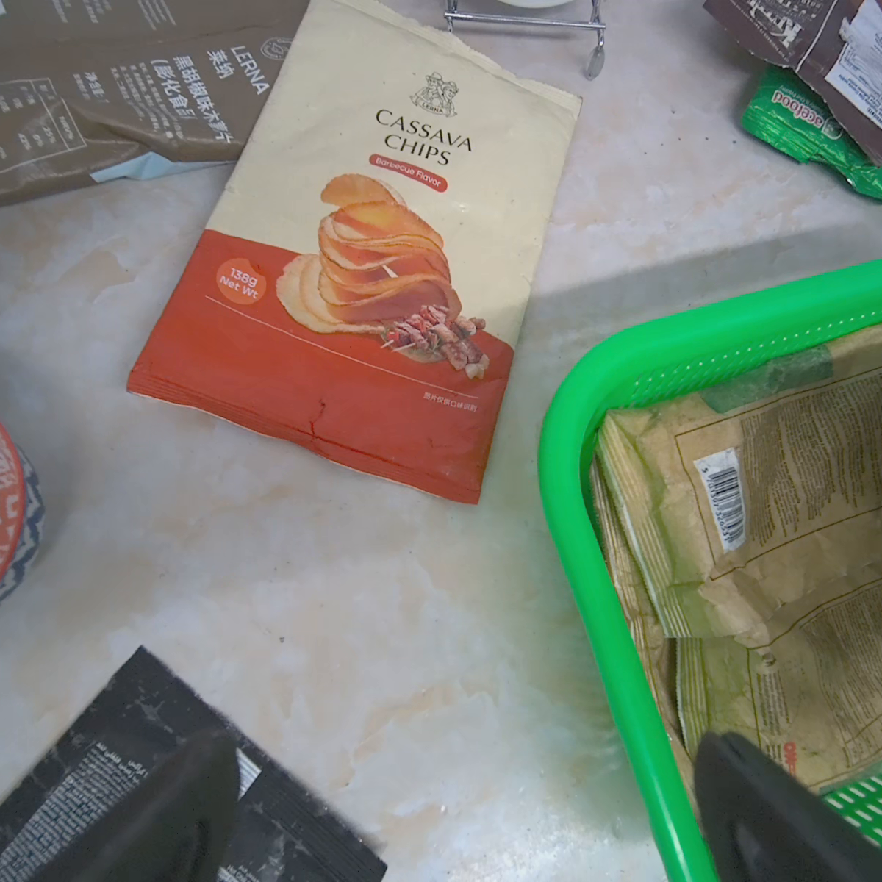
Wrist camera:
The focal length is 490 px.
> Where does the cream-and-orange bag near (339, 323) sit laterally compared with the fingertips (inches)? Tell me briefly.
Close to 2.5 inches left.
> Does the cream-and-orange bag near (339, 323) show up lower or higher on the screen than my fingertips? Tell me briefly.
The cream-and-orange bag near (339, 323) is higher in the camera image.
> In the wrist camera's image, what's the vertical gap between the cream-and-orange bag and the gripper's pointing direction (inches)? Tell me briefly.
1.1 inches up.
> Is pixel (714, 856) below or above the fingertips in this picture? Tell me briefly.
Pixel (714, 856) appears below the fingertips in the picture.
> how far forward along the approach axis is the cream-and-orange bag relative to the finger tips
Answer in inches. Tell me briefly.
Around 8.7 inches forward.
